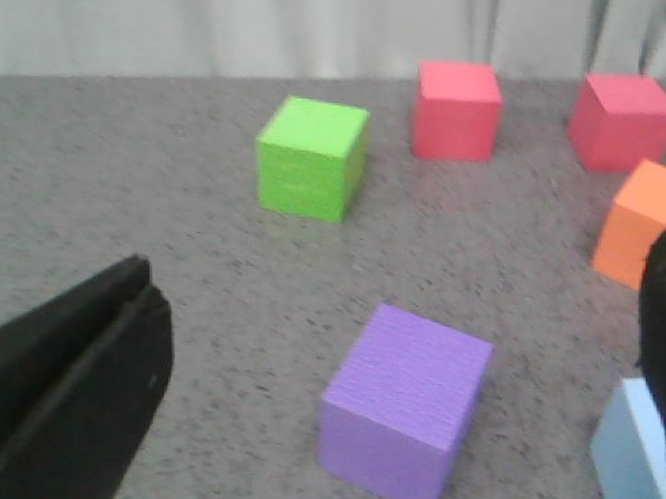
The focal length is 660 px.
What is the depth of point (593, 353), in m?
0.40
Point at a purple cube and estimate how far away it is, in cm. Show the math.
Position in the image: (404, 404)
Edges: (365, 489), (430, 320)
Apparent size = sqrt((430 - 365)^2 + (489 - 320)^2) = 181 px
True size: about 8.3 cm
Distance = focal length * true size / apparent size = 660 * 8.3 / 181 = 30.3 cm
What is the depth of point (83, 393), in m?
0.08
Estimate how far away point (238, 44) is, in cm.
60.7
